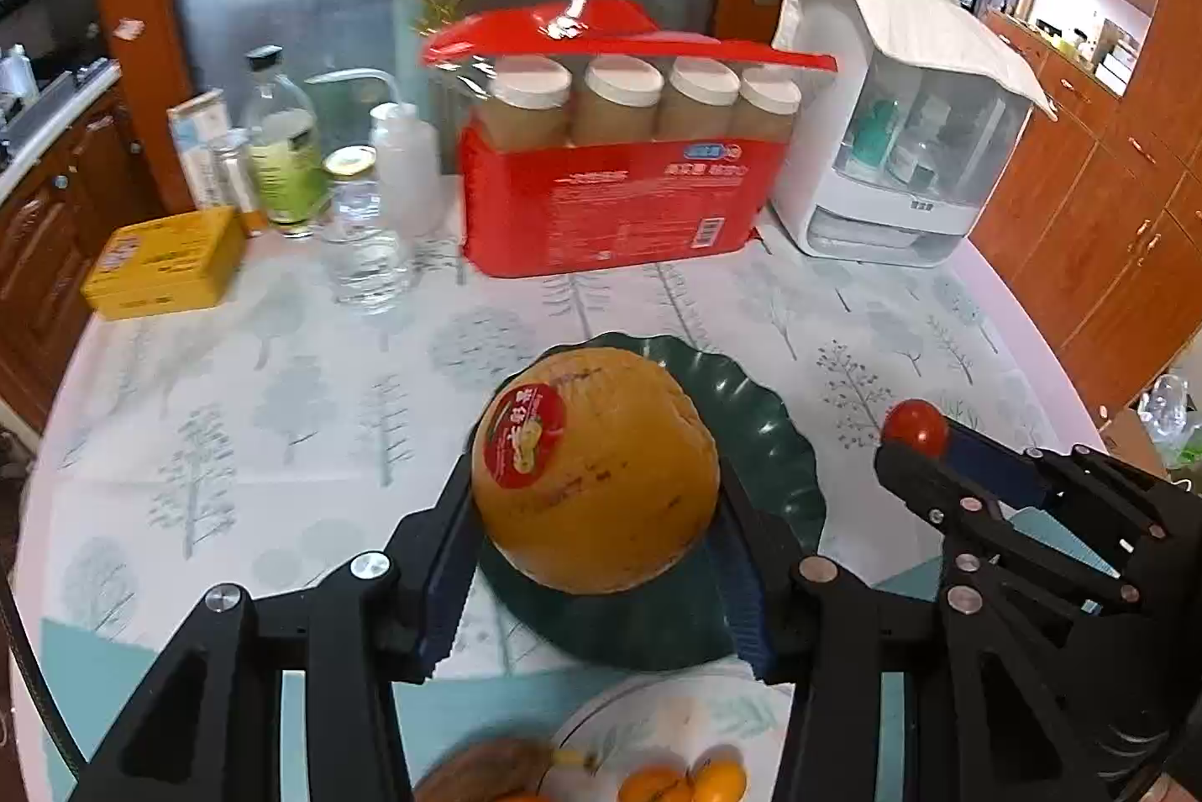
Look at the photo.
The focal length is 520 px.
To fit around the large orange at (596,468), the fingers should spread 4.9 cm.
The 3D distance between the yellow box at (171,264) and the white appliance at (900,150) comes to 73.4 cm.
Between the dark green scalloped plate at (666,624) and the large orange at (596,468), the greater distance from the camera belongs to the dark green scalloped plate.
The actual distance between the dark green scalloped plate at (666,624) and the large orange at (596,468) is close to 24.5 cm.
The yellow box at (171,264) is at a depth of 37.5 cm.
